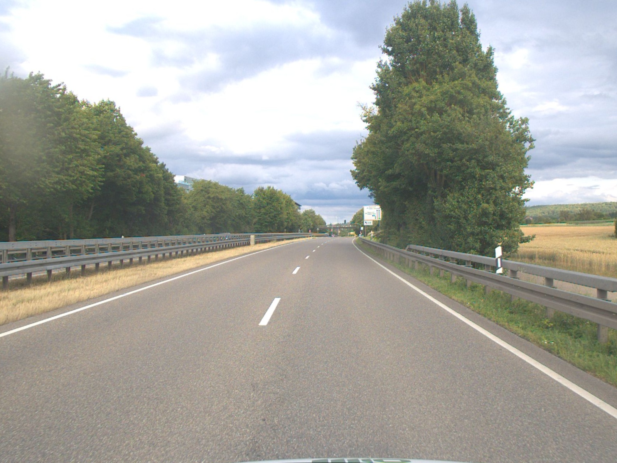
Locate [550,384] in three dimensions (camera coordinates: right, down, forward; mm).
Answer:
(2424, 1464, 6172)

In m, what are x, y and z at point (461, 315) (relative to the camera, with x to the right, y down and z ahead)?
(2.75, 1.44, 11.10)

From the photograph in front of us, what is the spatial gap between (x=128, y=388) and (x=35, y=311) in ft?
19.0

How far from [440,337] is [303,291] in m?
6.91

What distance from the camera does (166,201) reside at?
234 ft

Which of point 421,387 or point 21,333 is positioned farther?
point 21,333

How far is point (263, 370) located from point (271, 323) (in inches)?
134

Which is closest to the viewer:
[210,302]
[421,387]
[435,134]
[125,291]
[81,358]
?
[421,387]

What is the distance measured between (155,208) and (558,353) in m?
61.0

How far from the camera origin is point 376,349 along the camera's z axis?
801 centimetres

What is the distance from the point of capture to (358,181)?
5451cm

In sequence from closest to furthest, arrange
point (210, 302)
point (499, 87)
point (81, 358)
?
point (81, 358)
point (210, 302)
point (499, 87)

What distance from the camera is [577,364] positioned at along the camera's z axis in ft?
23.5

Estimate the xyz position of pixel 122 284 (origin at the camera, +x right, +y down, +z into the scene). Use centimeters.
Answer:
(-484, 132, 1642)

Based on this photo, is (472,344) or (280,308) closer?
(472,344)

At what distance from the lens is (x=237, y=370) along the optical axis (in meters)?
6.74

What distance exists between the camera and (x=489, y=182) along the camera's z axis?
23920 millimetres

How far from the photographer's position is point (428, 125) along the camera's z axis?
26.2 metres

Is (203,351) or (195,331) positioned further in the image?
(195,331)

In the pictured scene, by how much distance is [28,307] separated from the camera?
11.5 m

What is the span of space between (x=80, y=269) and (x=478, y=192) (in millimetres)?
15804

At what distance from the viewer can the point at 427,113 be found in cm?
2765

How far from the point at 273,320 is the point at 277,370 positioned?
364 centimetres
